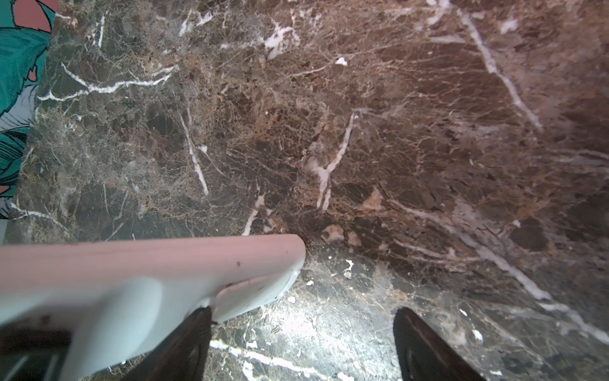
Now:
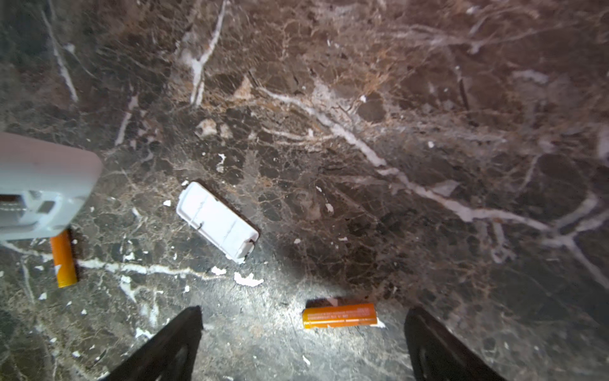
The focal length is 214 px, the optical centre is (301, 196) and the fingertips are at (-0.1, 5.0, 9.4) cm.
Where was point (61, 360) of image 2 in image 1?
out of view
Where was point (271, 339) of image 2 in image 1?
out of view
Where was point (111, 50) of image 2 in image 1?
[240, 152]
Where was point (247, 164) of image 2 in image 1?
[378, 274]
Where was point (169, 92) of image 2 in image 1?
[295, 195]
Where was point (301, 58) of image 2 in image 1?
[439, 175]
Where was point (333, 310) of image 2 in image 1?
out of view
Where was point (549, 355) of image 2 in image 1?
out of view
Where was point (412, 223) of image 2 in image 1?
[591, 371]
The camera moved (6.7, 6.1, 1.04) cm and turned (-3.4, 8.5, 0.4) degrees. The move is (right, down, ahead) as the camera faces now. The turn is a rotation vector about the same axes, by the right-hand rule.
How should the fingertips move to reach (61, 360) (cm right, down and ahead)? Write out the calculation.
Match in image 1: out of view, so can't triangulate
Estimated depth ≈ 17.8 cm
Right of the camera ≈ -20.2 cm
Down from the camera ≈ 12.8 cm
Offset = (right, down, depth) − fingertips = (-20.2, 12.8, 17.8) − (-0.1, 5.0, 9.4) = (-20.1, 7.8, 8.4) cm
Would the fingertips close on that exact spot? no
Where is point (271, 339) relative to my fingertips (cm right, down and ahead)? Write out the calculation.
Match in image 1: out of view, so can't triangulate
Estimated depth ≈ 14.1 cm
Right of the camera ≈ -2.0 cm
Down from the camera ≈ 8.8 cm
Offset = (right, down, depth) − fingertips = (-2.0, 8.8, 14.1) − (-0.1, 5.0, 9.4) = (-1.9, 3.8, 4.7) cm
Would the fingertips close on that exact spot? no
